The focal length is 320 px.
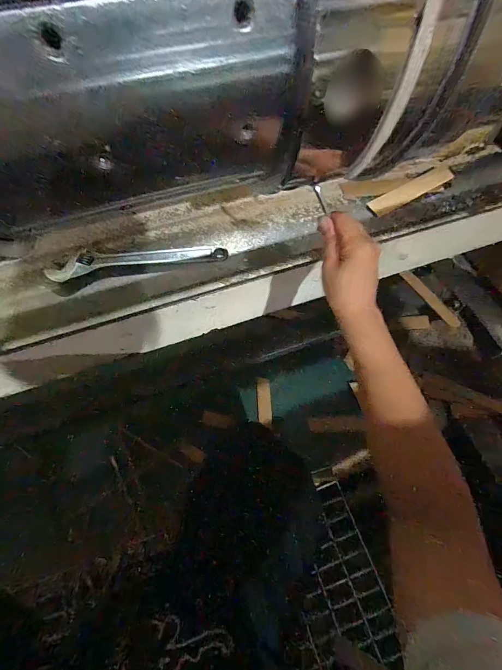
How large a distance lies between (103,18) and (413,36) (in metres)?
0.179

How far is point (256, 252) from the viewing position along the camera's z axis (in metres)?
0.561

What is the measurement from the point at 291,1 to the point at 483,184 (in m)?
0.646

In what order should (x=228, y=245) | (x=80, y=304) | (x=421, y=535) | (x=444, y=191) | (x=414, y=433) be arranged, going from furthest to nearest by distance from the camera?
(x=444, y=191), (x=228, y=245), (x=80, y=304), (x=414, y=433), (x=421, y=535)

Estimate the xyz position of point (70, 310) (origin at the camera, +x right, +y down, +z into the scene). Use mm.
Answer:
(-286, -39, 507)

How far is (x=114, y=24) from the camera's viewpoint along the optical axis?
0.167 meters

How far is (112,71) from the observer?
0.621 feet

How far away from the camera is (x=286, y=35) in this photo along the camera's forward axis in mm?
191

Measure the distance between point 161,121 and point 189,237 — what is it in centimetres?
34.5

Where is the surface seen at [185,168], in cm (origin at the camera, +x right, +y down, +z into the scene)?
(-5.4, -13.9, 26.6)

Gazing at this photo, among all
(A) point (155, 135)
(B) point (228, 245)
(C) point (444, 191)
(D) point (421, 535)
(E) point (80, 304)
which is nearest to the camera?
(A) point (155, 135)

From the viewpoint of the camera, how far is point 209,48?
19.3 centimetres

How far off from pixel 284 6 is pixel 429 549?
41.0cm

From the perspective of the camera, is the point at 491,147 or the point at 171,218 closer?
the point at 171,218

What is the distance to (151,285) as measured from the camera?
1.726 ft

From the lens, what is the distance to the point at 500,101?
65.5cm

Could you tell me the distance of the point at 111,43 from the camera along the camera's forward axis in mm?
176

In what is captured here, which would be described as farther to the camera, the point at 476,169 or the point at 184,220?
the point at 476,169

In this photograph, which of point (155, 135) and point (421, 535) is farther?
point (421, 535)

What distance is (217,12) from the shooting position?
17.5cm

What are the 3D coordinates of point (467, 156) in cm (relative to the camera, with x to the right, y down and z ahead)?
(46.2, -38.2, 68.2)

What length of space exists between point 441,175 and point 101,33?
26.17 inches

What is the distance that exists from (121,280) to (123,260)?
3.4 cm
